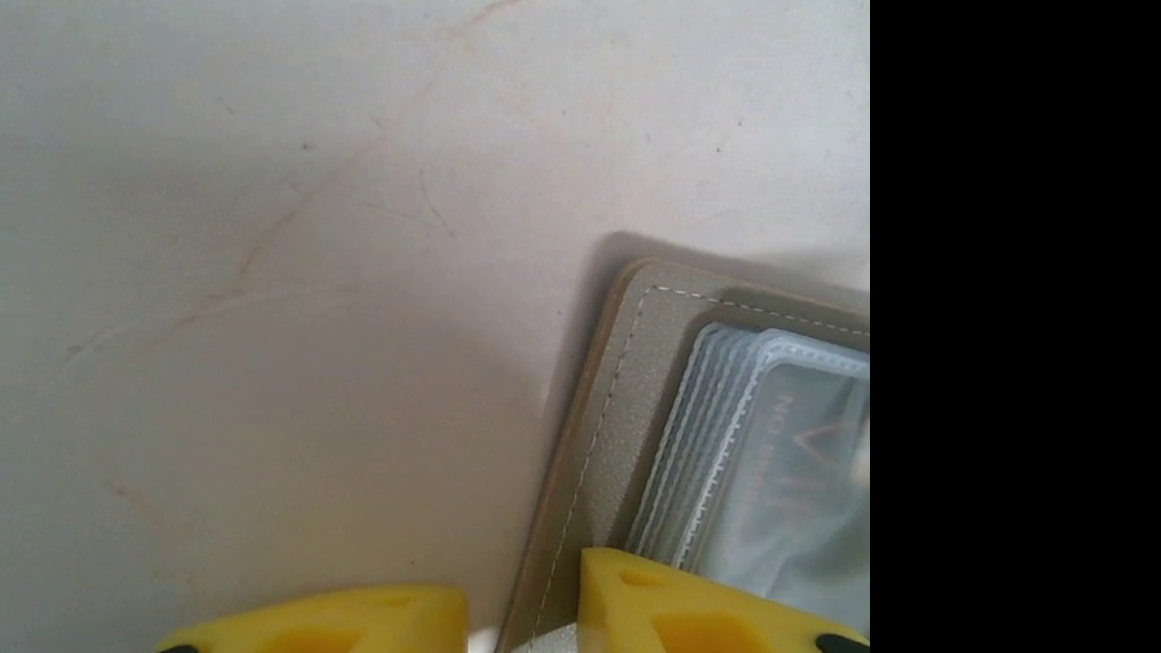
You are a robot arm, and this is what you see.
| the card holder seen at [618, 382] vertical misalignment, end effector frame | Up 1.3 inches. |
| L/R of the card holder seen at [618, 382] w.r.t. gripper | Right. |
